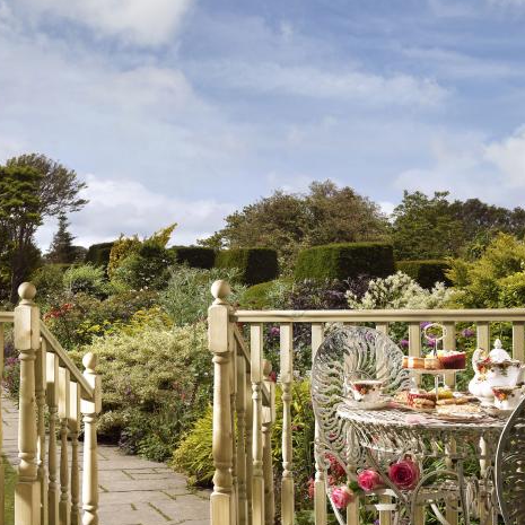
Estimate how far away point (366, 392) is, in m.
2.729
